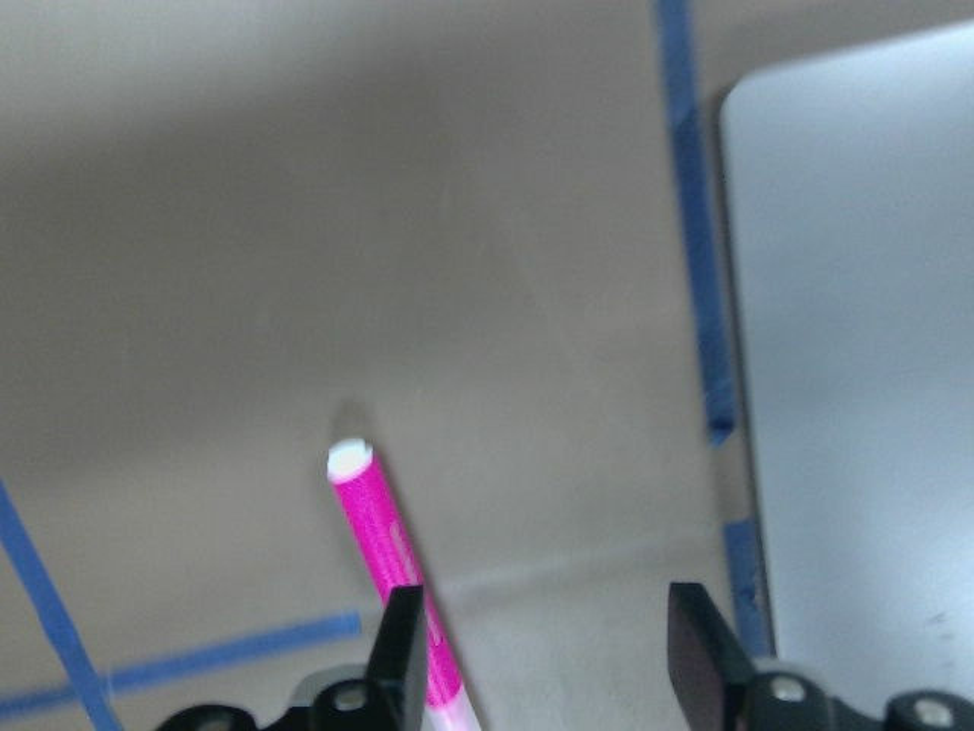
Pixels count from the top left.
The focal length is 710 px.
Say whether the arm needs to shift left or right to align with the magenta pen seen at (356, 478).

left

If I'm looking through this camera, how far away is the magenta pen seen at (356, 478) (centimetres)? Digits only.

26.2

